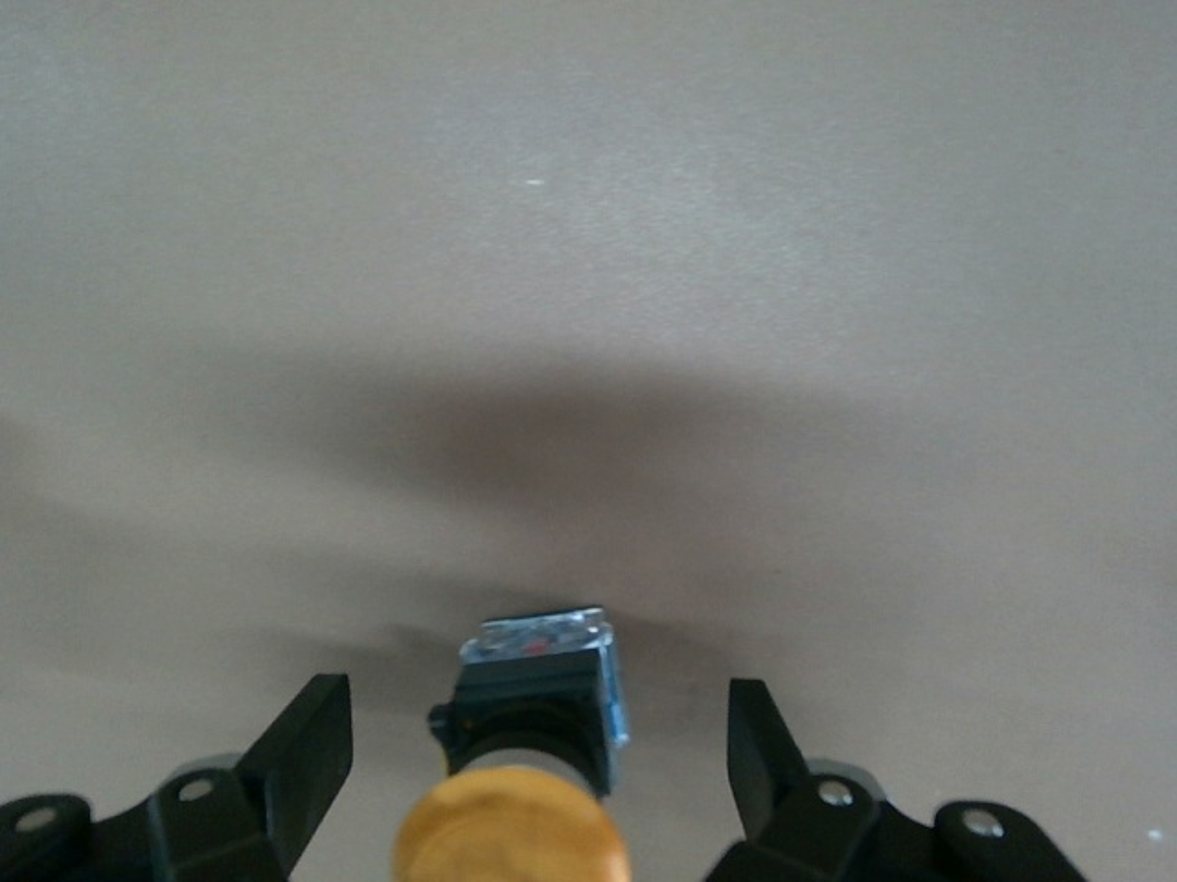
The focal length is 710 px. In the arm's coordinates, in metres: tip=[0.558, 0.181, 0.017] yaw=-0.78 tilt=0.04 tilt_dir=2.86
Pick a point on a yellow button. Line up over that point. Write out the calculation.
Yellow button: pixel (525, 780)
Going straight down, the gripper lands at: (554, 659)
Gap right in the image ≈ 0.001 m
Gap up in the image ≈ 0.013 m (measured in the arm's xy plane; from this camera angle, the point appears below the landing spot)
Image right, in the arm's axes = (cos(yaw), sin(yaw)) = (cos(-0.78), sin(-0.78)) = (0.711, -0.703)
Image up, in the arm's axes = (-sin(yaw), cos(yaw)) = (0.703, 0.711)
Move = gap right × image right + gap up × image up = 0.001 × (0.711, -0.703) + 0.013 × (0.703, 0.711) = (0.010, 0.009) m
Target = tip + move = (0.558, 0.181) + (0.010, 0.009) = (0.568, 0.190) m
Distance to move = √(0.010² + 0.009²) = 0.013 m
Lined up before moving (within 0.02 m)? 0.013 < 0.02, so yes
